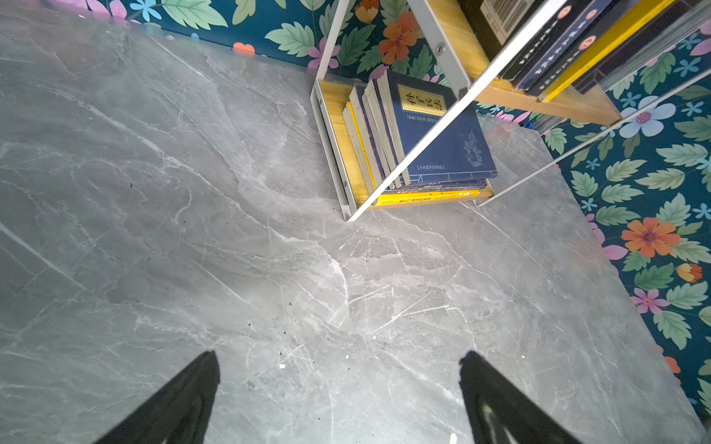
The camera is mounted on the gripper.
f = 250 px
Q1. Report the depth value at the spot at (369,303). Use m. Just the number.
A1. 0.304

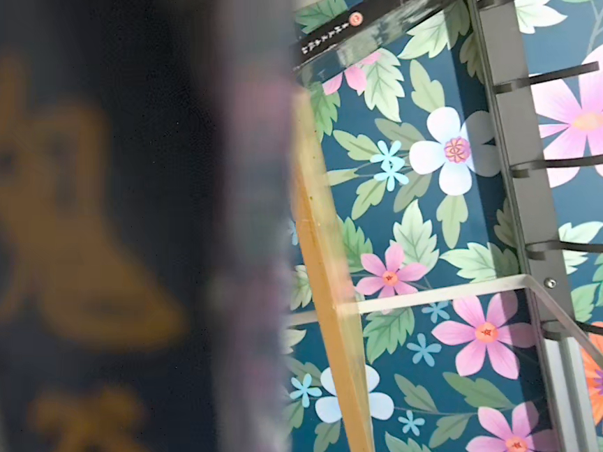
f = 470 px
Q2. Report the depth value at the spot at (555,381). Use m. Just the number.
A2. 0.558

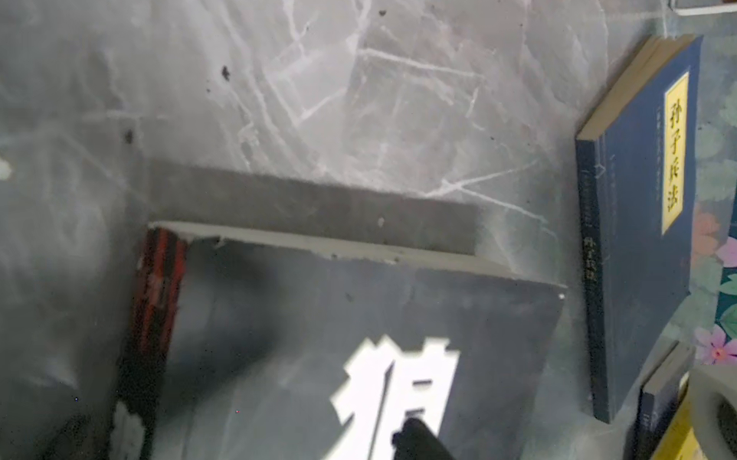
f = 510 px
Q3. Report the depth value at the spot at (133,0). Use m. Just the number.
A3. 0.083

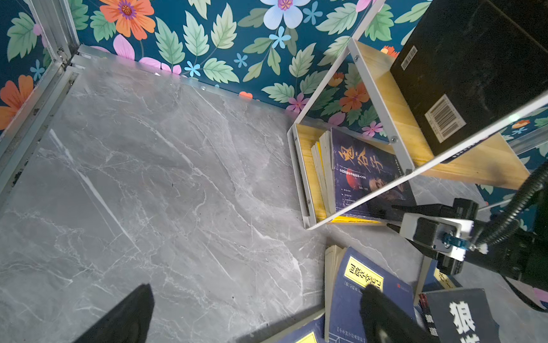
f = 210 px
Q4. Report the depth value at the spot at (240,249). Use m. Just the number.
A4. 0.316

